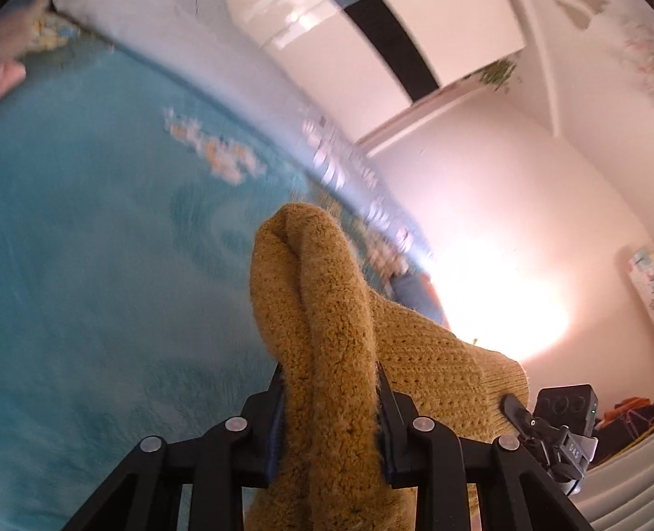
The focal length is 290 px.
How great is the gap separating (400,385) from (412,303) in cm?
64.3

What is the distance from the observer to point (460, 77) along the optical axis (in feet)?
5.729

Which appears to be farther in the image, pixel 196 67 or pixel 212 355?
pixel 196 67

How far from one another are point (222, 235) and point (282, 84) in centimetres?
91.7

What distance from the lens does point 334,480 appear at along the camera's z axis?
66 mm

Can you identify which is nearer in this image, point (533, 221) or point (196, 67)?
point (196, 67)

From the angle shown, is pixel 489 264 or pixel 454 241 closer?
pixel 489 264

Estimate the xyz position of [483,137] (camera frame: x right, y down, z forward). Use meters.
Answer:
(1.782, -1.518, 2.744)

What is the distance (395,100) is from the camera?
1.905 m

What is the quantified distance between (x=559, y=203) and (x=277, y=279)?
291.6 cm

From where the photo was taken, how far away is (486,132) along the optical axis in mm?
2739

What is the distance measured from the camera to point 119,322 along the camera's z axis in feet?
0.582

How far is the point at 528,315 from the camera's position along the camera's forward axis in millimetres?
1885

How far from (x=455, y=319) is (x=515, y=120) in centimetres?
248.2

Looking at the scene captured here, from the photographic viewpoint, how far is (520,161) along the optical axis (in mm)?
2359

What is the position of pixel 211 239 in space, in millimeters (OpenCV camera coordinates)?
(-135, -33, 319)

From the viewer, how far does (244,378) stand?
24.9cm

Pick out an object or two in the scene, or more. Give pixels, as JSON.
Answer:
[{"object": "mustard-yellow knit sweater", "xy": [320, 319]}]
